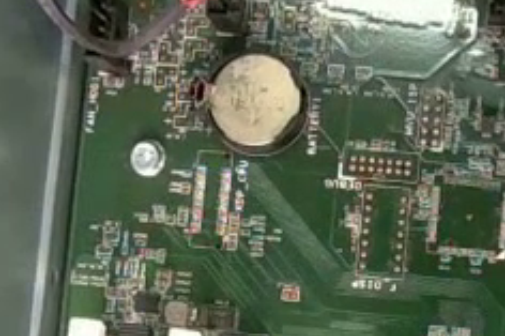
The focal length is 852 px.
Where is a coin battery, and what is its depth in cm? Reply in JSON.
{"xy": [255, 99], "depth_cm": 18.1}
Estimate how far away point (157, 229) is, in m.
0.188
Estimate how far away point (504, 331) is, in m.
0.184
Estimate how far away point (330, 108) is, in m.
0.187
